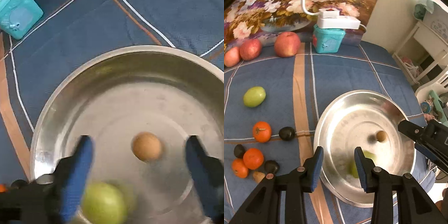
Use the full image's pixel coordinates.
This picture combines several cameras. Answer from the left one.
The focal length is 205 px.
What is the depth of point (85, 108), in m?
0.227
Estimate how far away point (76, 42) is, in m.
0.269
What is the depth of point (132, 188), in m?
0.190
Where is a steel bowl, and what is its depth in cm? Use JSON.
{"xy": [205, 72], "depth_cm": 18.0}
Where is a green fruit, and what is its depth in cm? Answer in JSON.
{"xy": [104, 205], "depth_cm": 15.6}
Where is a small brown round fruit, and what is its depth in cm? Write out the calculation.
Pixel: (146, 147)
Opposite edges: (135, 135), (158, 158)
Size in pixels = sqrt((158 - 135)^2 + (158 - 135)^2) = 33 px
Real size: about 3.0 cm
Depth = focal length * real size / size in pixels = 205 * 3.0 / 33 = 18.6 cm
